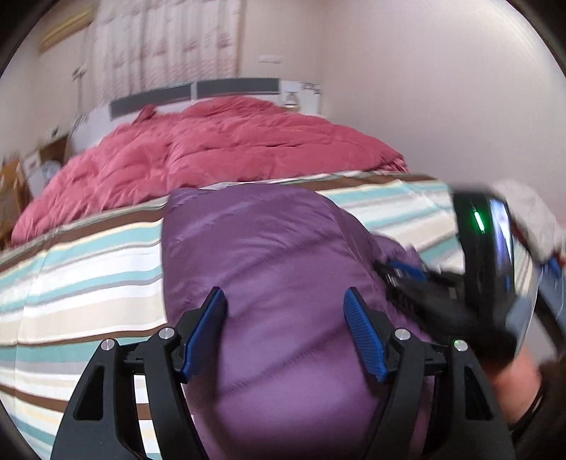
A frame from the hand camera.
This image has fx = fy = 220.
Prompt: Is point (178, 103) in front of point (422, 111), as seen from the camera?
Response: no

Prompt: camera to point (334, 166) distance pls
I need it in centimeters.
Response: 75.9 centimeters

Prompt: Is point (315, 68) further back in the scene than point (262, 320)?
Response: yes

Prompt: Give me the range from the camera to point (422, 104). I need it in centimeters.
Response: 105.6 centimeters

